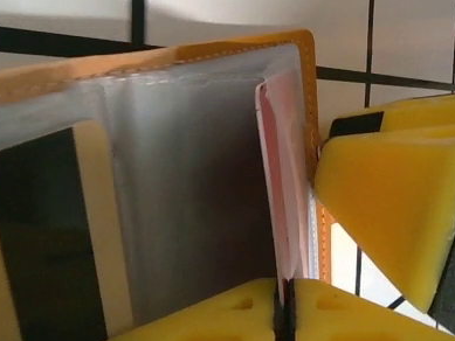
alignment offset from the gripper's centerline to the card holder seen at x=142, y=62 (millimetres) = left 28; up 45
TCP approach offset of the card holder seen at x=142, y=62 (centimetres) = 1.6
